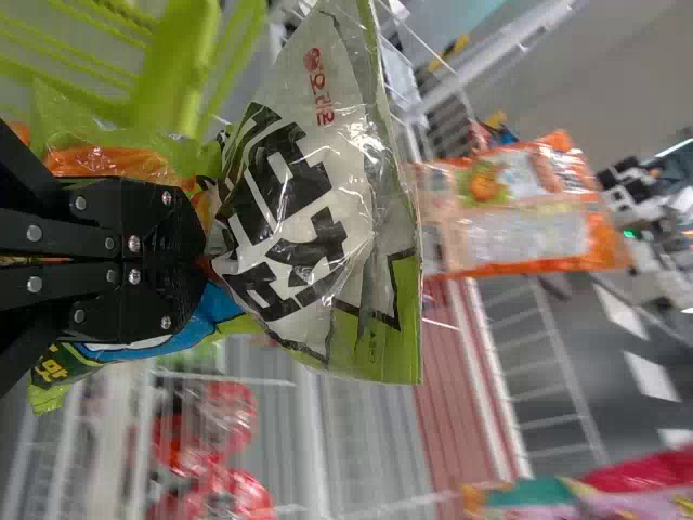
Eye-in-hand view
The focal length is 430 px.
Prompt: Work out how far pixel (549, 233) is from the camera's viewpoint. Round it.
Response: 0.42 m.

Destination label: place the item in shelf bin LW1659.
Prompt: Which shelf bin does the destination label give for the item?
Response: The item should go in shelf bin LW1659.

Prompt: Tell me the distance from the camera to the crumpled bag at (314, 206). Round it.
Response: 0.17 m.

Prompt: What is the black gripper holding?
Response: Shiny plastic snack packages

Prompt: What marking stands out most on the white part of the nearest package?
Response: Large, bold black Korean lettering

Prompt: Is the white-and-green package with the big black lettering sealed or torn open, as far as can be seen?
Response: It looks sealed, with no tear in view.

